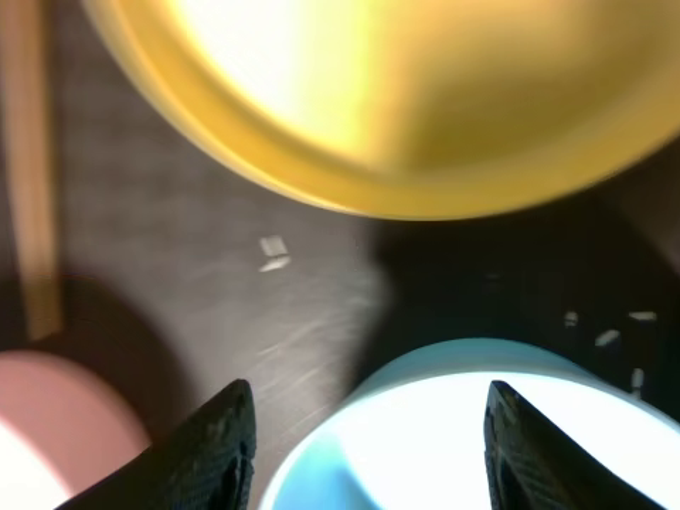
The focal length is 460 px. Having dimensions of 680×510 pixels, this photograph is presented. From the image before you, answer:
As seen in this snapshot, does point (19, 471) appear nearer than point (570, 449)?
No

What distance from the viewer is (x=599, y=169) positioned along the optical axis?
11.8 cm

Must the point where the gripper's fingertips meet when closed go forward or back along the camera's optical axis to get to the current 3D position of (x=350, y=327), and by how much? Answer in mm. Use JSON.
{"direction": "forward", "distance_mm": 61}

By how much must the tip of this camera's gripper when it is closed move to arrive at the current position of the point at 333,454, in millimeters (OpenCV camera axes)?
(-7, 31, 57)

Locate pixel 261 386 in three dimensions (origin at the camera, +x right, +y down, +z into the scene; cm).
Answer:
(-2.8, 4.7, 16.7)

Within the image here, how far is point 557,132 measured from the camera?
12.9 centimetres

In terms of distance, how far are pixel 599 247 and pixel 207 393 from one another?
14.3 centimetres

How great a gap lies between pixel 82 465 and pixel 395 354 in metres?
0.10

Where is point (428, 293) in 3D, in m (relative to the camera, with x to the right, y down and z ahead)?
(0.029, 0.013, 0.148)

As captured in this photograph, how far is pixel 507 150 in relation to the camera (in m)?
0.13

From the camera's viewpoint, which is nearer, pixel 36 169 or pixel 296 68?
pixel 296 68

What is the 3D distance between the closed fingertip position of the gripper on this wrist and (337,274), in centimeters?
6.5

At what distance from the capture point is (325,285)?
0.15m

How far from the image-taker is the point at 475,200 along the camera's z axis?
130 millimetres

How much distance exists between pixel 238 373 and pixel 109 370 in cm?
5.2

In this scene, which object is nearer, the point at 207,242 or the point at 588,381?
the point at 588,381

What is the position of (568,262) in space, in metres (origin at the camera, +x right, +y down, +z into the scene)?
(0.070, 0.002, 0.137)

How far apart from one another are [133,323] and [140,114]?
0.245 feet

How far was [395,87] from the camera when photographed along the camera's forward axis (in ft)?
0.45

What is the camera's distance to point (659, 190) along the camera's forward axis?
0.13m

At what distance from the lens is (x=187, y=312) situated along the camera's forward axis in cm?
16.7

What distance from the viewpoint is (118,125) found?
0.16 meters

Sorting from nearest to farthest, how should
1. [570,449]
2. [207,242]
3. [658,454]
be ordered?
1. [570,449]
2. [658,454]
3. [207,242]

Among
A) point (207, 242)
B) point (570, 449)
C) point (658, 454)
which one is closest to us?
point (570, 449)

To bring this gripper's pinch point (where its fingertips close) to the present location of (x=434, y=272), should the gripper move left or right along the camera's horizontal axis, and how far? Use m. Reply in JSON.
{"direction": "right", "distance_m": 0.025}

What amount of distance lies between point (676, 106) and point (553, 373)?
0.08m

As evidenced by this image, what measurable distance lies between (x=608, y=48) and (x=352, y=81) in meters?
0.07
